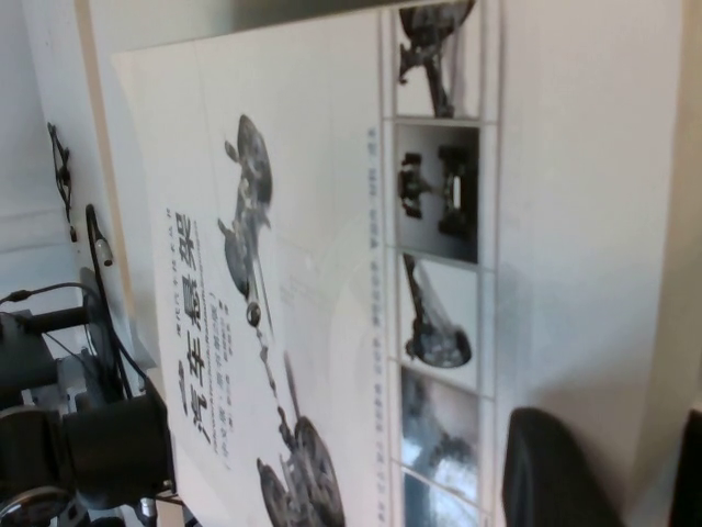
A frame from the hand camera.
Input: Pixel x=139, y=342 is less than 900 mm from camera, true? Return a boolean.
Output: True
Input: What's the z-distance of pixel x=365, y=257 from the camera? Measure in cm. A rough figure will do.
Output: Maybe 14 cm.
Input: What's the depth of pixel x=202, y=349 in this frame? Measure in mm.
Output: That's 248 mm.
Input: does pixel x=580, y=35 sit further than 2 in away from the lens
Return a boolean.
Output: True
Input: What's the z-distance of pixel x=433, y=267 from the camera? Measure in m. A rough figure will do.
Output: It's about 0.12 m away.
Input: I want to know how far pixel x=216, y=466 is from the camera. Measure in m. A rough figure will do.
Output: Maybe 0.26 m.
